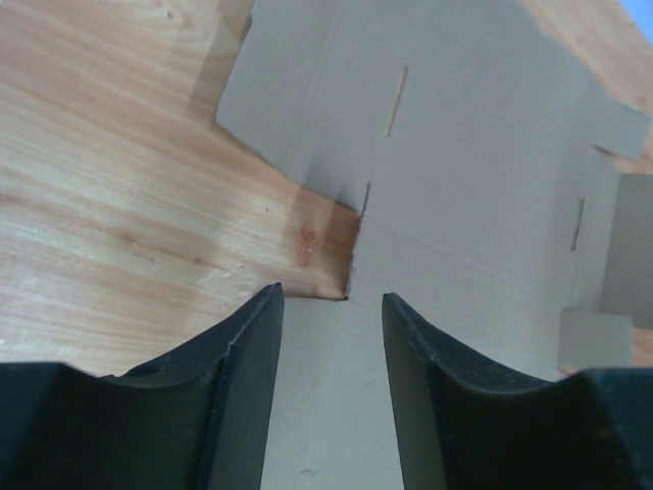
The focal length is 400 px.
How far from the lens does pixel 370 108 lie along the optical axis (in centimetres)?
28.3

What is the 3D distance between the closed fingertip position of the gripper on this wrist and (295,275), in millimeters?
104

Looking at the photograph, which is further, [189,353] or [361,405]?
[361,405]

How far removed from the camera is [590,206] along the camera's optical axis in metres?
0.43

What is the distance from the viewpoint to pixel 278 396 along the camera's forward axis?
0.793ft

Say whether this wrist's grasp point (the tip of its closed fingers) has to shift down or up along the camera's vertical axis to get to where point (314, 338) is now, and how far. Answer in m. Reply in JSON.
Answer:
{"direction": "down", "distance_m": 0.039}

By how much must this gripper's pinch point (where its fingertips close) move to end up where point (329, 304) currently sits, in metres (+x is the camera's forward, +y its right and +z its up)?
(0.112, -0.002, -0.018)

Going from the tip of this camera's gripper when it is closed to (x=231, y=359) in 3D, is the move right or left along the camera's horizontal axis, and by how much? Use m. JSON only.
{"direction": "left", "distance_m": 0.021}

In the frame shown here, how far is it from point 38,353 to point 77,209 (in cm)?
7.0

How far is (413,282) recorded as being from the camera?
300 mm

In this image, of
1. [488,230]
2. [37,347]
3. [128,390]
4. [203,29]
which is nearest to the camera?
[128,390]

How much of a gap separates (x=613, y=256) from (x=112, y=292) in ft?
1.65

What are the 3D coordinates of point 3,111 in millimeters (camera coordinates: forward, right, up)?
(178, -149, 62)

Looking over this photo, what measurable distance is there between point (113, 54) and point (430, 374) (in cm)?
21.8

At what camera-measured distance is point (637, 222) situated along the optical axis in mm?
464

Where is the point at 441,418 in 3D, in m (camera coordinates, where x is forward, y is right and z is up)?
(0.070, 0.019, -0.030)

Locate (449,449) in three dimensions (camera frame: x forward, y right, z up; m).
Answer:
(0.066, 0.019, -0.033)

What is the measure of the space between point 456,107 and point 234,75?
0.611ft

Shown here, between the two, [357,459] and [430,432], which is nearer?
[430,432]

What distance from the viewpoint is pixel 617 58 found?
18.45 inches

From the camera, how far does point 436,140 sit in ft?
1.03

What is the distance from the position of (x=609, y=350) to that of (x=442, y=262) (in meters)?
0.23

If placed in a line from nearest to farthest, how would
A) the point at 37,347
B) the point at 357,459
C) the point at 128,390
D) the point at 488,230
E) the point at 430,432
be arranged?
the point at 128,390, the point at 430,432, the point at 37,347, the point at 357,459, the point at 488,230

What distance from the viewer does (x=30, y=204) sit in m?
0.18

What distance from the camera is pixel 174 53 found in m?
0.22

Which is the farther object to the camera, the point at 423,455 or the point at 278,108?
the point at 278,108

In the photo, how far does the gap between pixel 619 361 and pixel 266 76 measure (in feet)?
1.38
